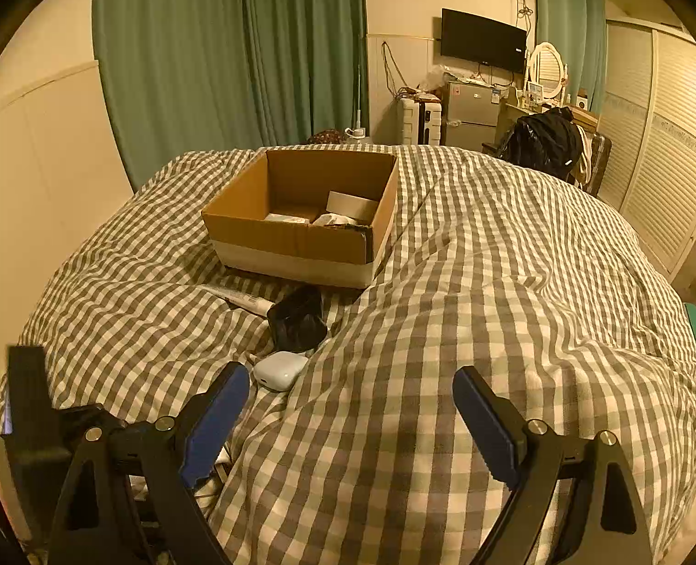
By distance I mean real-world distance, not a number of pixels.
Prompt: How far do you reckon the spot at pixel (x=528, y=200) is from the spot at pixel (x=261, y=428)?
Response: Roughly 48.5 cm.

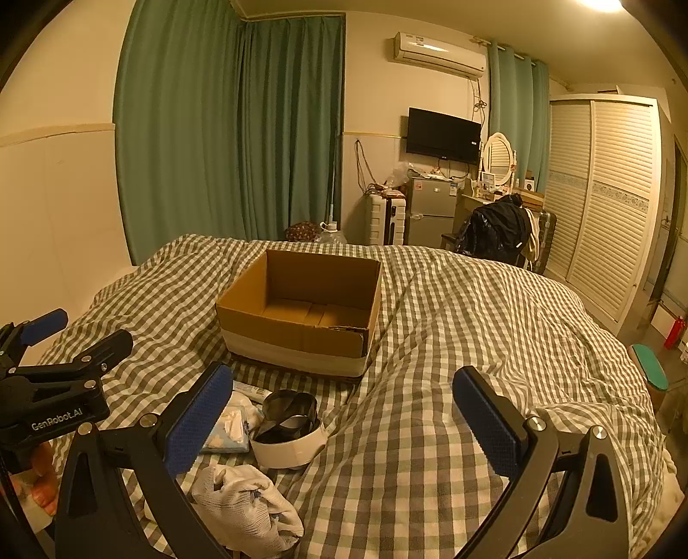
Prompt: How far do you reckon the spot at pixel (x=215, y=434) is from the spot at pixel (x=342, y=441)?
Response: Roughly 13.5 cm.

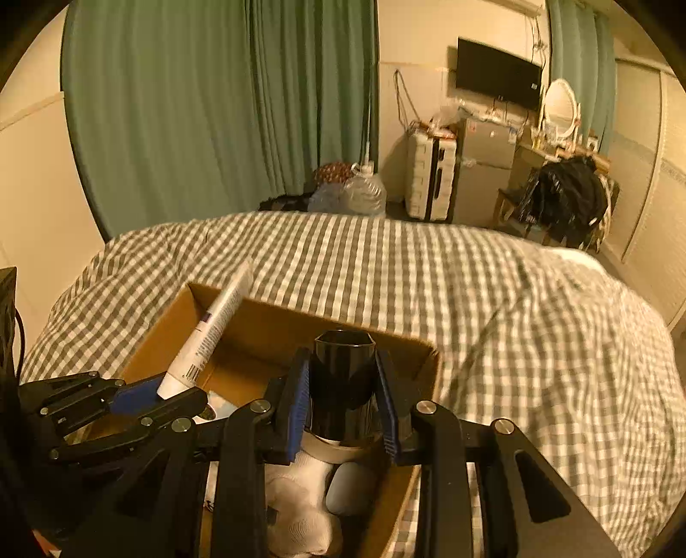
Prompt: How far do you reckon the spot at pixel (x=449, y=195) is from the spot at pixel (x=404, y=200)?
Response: Roughly 50.2 cm.

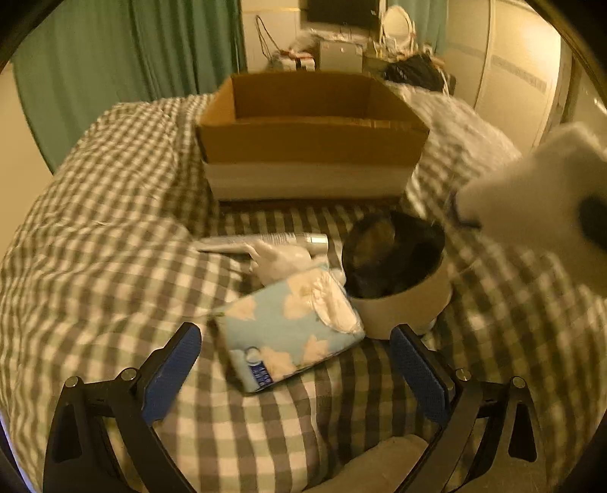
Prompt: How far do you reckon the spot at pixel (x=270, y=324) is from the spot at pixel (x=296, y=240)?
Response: Roughly 10.1 cm.

